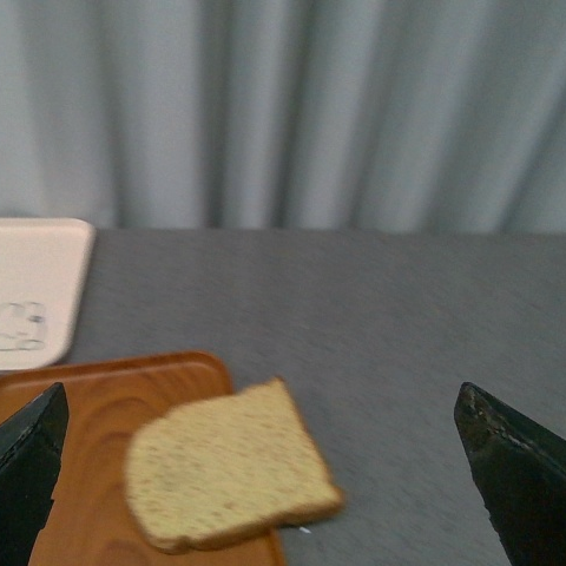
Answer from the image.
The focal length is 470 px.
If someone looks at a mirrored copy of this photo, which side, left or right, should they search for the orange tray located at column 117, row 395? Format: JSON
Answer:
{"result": "right"}
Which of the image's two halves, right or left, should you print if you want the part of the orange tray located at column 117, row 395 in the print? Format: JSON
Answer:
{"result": "left"}
